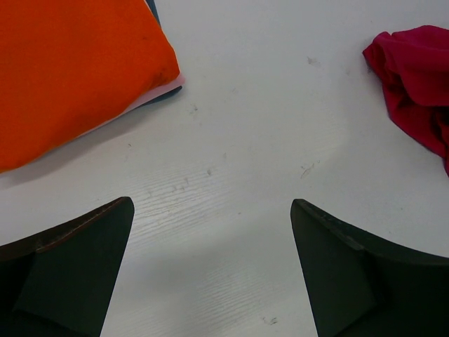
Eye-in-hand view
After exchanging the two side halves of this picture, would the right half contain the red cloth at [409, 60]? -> no
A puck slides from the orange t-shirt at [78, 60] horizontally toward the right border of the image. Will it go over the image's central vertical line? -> yes
